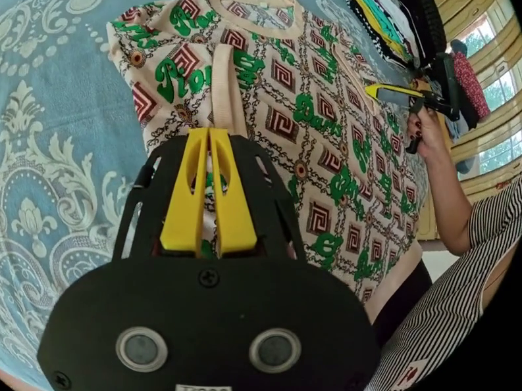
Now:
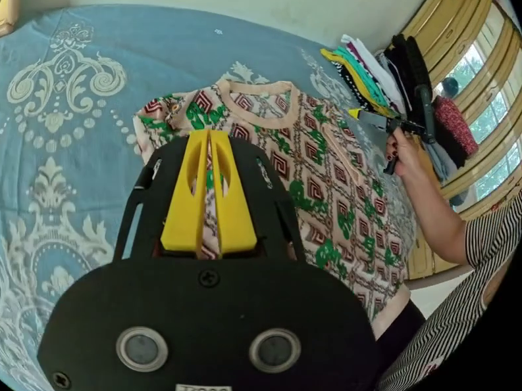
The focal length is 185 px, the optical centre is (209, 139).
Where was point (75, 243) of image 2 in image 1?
[41, 167]
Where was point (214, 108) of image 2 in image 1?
[202, 13]
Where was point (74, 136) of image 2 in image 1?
[46, 55]
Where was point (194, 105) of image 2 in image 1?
[179, 10]
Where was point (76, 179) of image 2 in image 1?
[45, 96]
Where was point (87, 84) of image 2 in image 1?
[63, 7]
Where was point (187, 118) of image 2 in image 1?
[170, 23]
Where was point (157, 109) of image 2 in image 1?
[135, 16]
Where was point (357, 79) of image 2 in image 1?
[368, 12]
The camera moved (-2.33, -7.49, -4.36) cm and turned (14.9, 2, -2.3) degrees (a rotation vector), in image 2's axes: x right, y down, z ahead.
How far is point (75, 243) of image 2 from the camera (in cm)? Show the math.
In image 1: (41, 167)
Lens distortion: too large to triangulate
Estimated depth ≈ 18.3 cm
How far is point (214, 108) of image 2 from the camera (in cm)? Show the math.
In image 1: (202, 13)
Lens distortion: too large to triangulate
Estimated depth ≈ 35.8 cm
